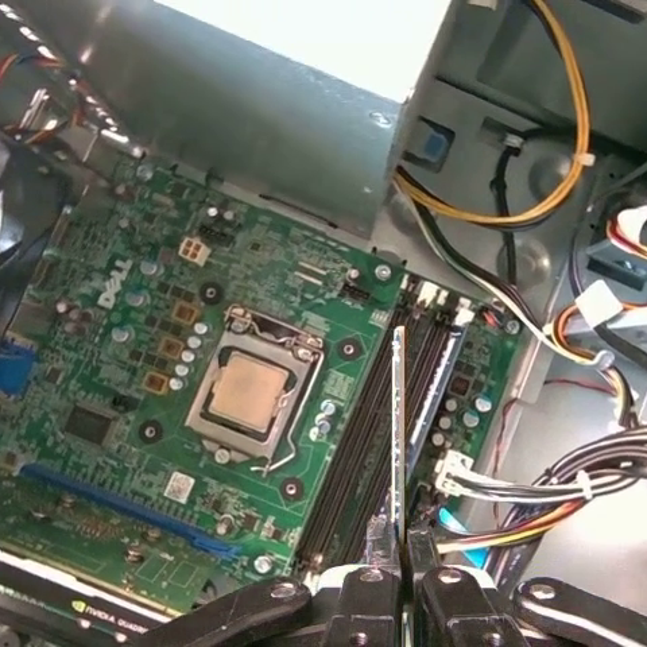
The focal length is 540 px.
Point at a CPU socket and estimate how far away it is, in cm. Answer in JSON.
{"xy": [266, 363], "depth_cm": 26.6}
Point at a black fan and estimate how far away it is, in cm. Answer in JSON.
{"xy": [2, 196], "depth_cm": 19.4}
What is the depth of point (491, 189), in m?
0.295
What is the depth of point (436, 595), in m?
0.097
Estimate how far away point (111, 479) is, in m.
0.261
